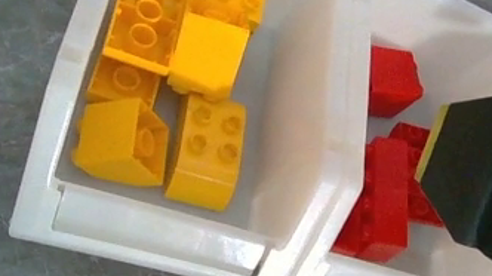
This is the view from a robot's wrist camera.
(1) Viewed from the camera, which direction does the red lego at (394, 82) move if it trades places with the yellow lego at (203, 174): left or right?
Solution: left
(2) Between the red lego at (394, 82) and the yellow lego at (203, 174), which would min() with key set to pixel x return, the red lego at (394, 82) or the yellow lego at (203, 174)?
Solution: the yellow lego
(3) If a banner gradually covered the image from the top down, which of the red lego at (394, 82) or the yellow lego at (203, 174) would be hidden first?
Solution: the red lego
